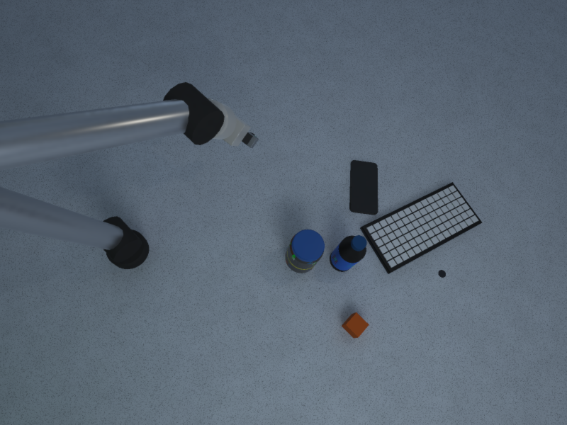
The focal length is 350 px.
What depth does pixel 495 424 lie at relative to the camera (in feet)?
2.472

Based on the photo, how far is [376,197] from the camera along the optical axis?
3.018ft

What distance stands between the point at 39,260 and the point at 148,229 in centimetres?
23.6

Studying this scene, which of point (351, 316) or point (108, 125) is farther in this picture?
point (351, 316)

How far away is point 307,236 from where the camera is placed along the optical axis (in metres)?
0.746

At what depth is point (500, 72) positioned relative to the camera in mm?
1151

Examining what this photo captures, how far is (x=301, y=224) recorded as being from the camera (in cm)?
87.8

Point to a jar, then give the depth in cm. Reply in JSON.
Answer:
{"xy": [305, 251], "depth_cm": 73.3}

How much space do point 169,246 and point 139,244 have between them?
0.096 metres

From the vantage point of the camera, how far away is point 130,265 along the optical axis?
2.523 ft

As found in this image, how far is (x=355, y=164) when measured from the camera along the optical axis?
950mm

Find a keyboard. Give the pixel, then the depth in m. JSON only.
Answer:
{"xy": [419, 227], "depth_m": 0.891}

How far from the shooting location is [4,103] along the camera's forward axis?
91.6 centimetres

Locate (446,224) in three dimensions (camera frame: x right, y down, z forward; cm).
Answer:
(41.7, 3.0, 90.2)

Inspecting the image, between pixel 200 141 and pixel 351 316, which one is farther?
pixel 351 316

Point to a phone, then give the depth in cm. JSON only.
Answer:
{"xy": [363, 188], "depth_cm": 92.6}

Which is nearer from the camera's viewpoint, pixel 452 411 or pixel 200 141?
pixel 200 141

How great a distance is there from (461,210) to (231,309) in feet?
2.089

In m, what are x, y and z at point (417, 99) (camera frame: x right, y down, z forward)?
(0.406, -0.342, 1.071)

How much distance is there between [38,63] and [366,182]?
3.126 feet

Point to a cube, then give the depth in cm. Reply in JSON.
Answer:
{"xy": [355, 325], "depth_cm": 76.3}
